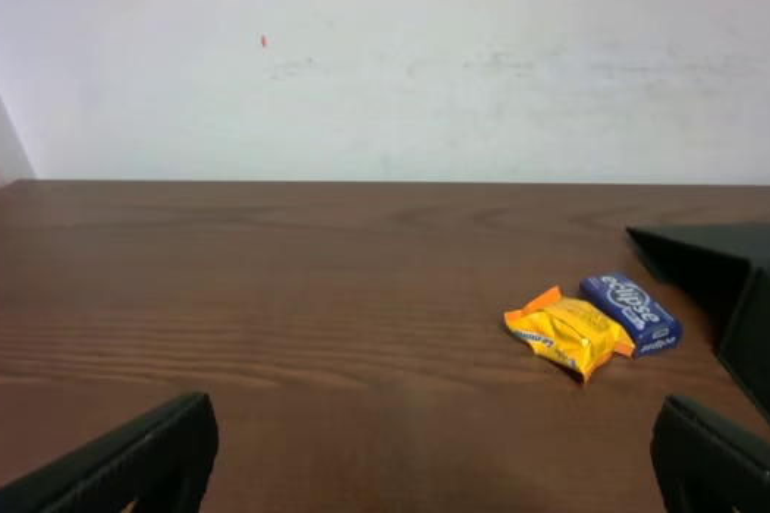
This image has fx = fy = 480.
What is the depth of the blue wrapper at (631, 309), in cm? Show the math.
Physical size: about 7.2 cm
Edge pixels: (602, 275), (665, 349)
Apparent size = sqrt((665 - 602)^2 + (349 - 275)^2) = 97 px
Depth = focal length * physical size / apparent size = 480 * 7.2 / 97 = 35.6 cm
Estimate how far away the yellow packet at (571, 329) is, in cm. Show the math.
Physical size: about 5.0 cm
Edge pixels: (550, 358), (590, 304)
Apparent size = sqrt((590 - 550)^2 + (358 - 304)^2) = 67 px
Depth = focal length * physical size / apparent size = 480 * 5.0 / 67 = 35.8 cm
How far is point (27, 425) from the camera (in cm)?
29.1
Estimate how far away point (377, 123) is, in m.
0.58
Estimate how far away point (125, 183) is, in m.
0.61
